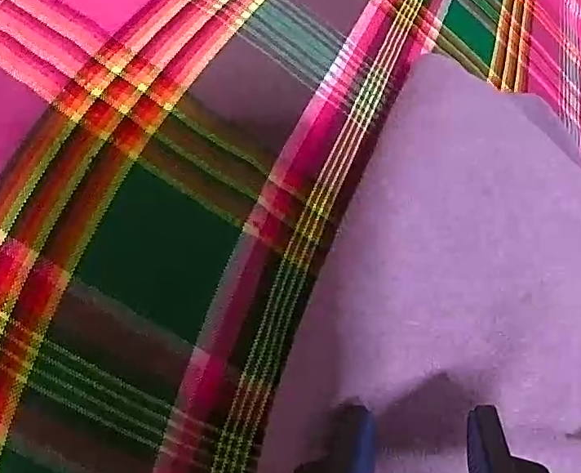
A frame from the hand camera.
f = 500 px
Relative to the camera, the spot at <13, 164> sits at a depth of 0.118 m.
Comparing the spot at <143, 330> and the spot at <299, 276>, the smaller distance from the camera belongs to the spot at <143, 330>.
The spot at <342, 372> sits 0.119 m from the camera.
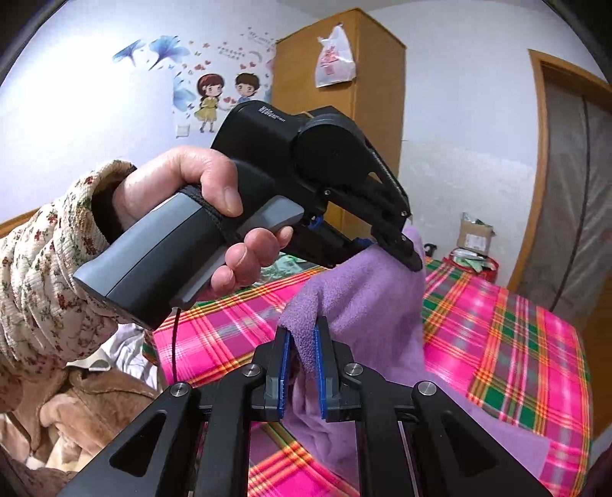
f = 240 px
Relative to the camera, the spot at <218, 93> sits at a depth of 1.303 m.
Comparing the spot at <485, 276> and the spot at <397, 156>, the smaller distance from the camera belongs to the spot at <485, 276>.
The spot at <290, 111> sits 1.437 m from the camera.
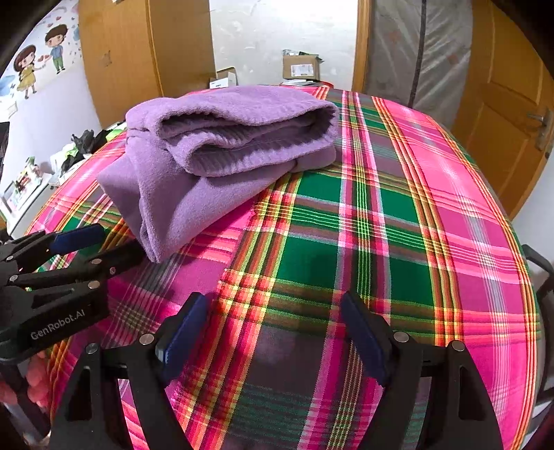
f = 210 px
Relative to the camera, the spot at <378, 118> sits at a depth of 0.319 m.
Comparing the spot at <283, 161> and the spot at <220, 66>, the smaller distance from the camera belongs to the spot at <283, 161>.
The spot at <361, 105> sits 0.364 m from the camera.
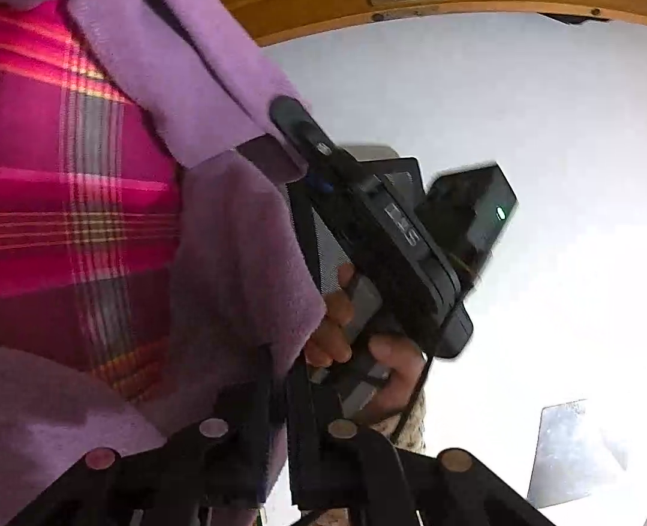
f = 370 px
Relative to the camera, the spot at <315, 225> sits at a depth of 0.973 m.
Comparing the spot at <261, 427> and the spot at <378, 102>, the smaller distance from the camera belongs to the spot at <261, 427>.
The spot at <483, 430> sits 0.995 m from the camera.
